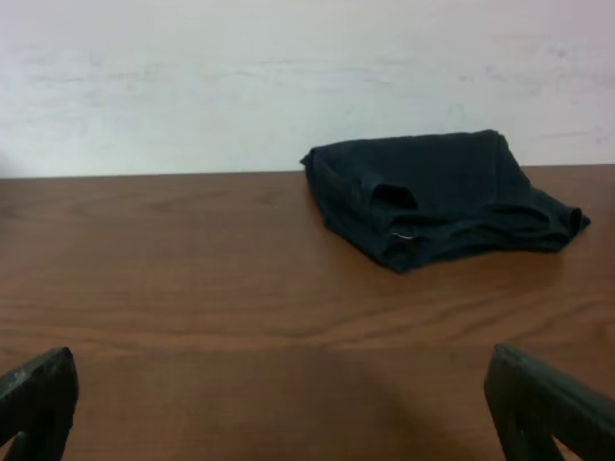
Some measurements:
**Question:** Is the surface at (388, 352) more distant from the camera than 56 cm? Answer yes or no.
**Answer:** No.

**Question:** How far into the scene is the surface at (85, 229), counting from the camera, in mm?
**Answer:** About 469 mm.

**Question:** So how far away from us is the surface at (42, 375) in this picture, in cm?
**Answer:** 7.9 cm from the camera.

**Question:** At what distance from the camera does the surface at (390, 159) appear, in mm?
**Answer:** 527 mm.

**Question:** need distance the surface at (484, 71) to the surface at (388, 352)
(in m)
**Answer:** It comes to 0.429 m.

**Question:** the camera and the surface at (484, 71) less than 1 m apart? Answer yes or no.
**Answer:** Yes.

